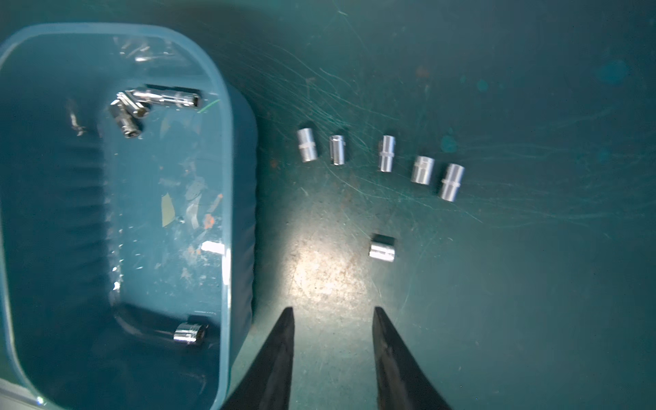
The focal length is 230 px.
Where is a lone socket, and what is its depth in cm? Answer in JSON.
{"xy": [189, 333], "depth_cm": 20.7}
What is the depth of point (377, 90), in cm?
17.8
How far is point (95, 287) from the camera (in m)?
0.206
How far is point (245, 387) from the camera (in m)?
0.062
